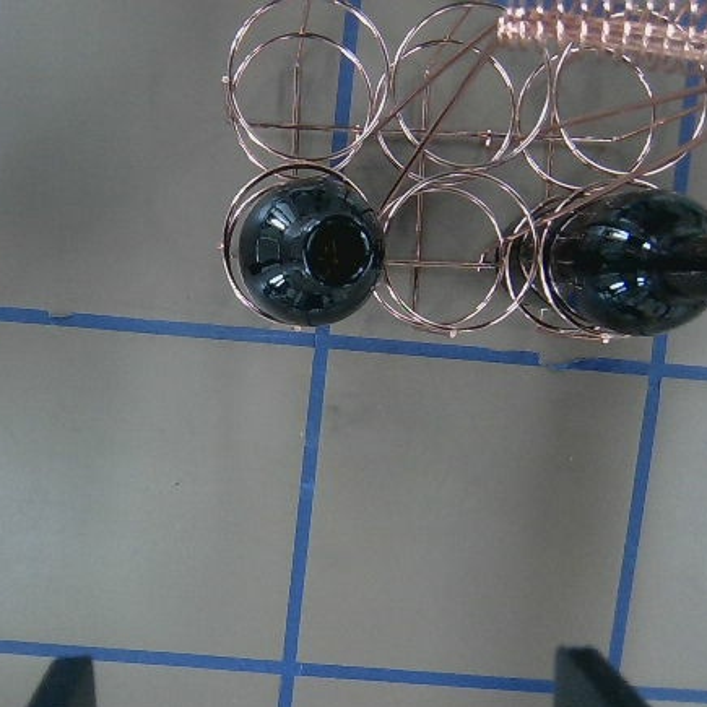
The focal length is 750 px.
Could you work out how far sideways the hand must move to line up with the basket at [457, 114] in inches?

right 4.7

on the wrist cam picture how far up or down is the basket at [457, 114] from where the fingers aim
(in inches)

up 8.3

If the hand keeps moving straight where it points, how far until the fingertips are level with the basket at [457, 114] in inches? Just the number.

14.5

